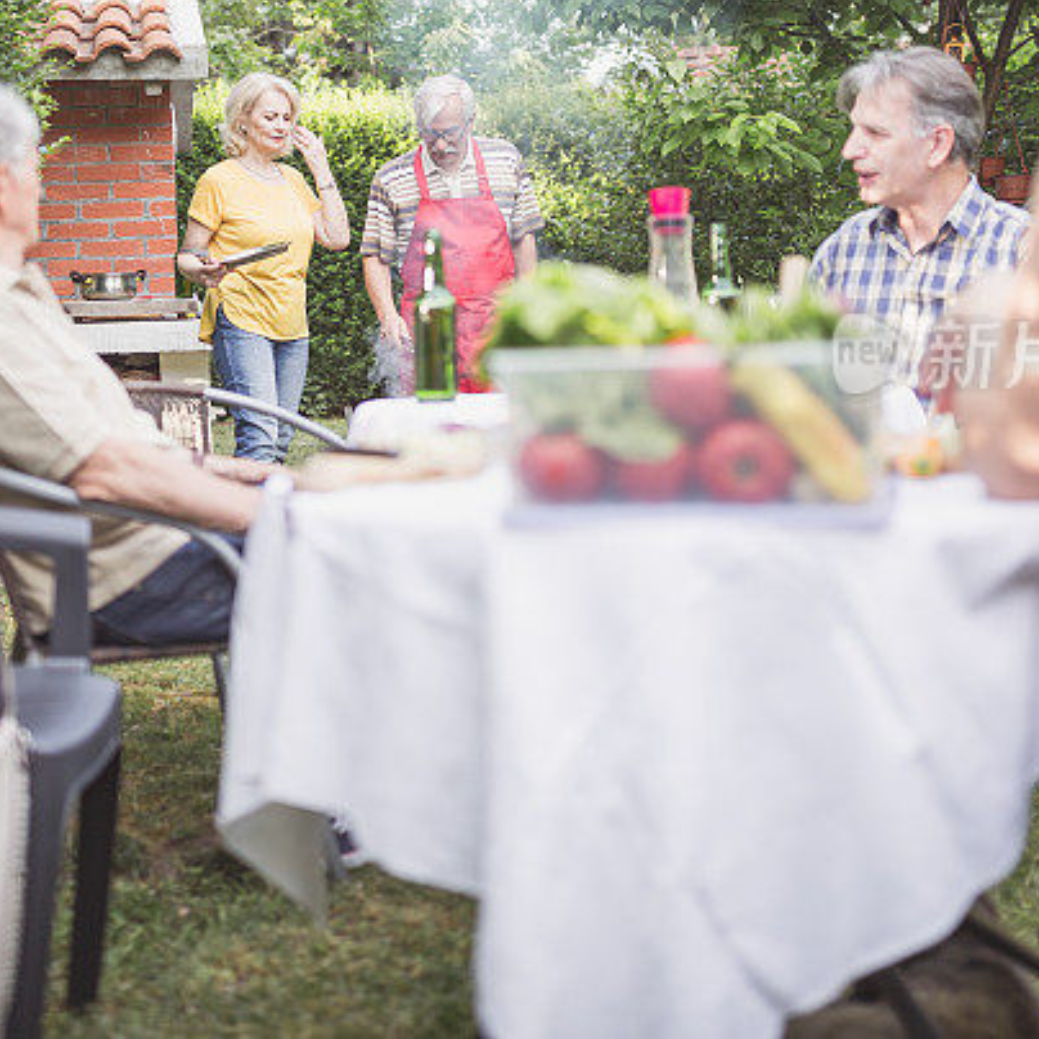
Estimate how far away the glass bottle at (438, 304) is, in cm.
317.4
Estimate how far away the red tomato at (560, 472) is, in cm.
167.5
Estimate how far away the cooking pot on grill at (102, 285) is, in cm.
797.7
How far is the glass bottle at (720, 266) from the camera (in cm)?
299.4
